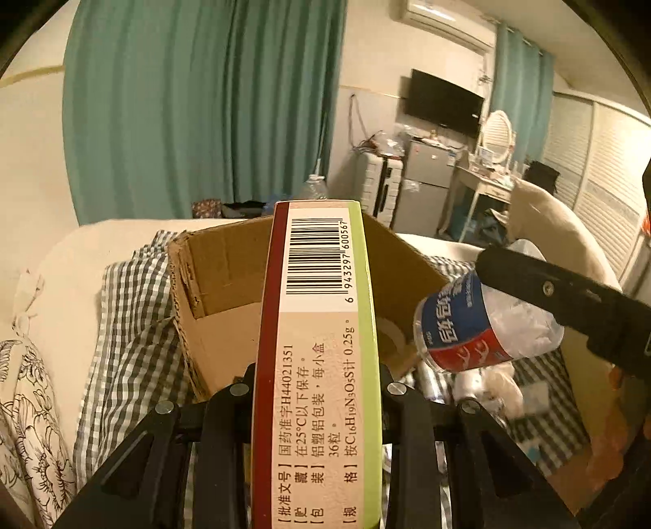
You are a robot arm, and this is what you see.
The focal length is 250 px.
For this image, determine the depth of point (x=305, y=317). I'd estimate 0.083 m.
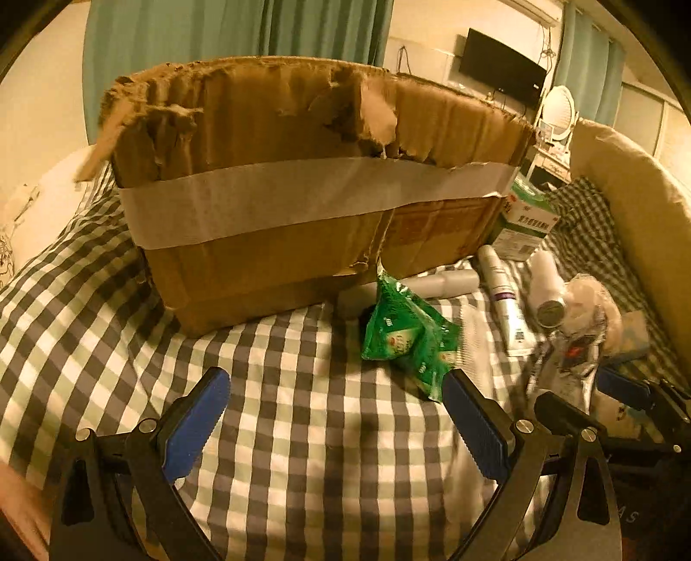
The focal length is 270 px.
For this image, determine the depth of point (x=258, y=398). I'd estimate 0.133 m.
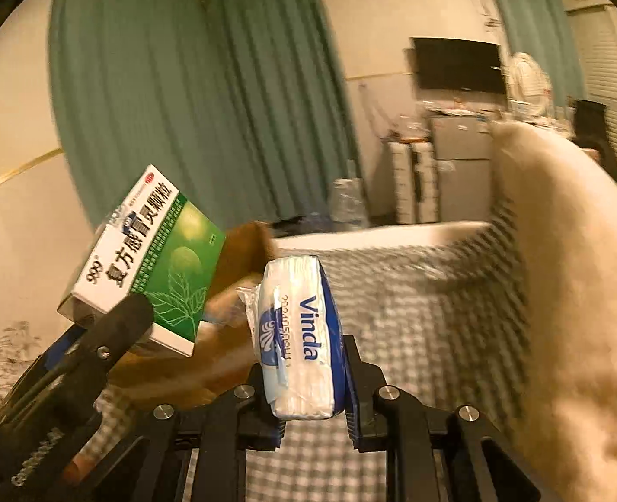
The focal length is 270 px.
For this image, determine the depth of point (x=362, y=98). I'd estimate 1.712 m.
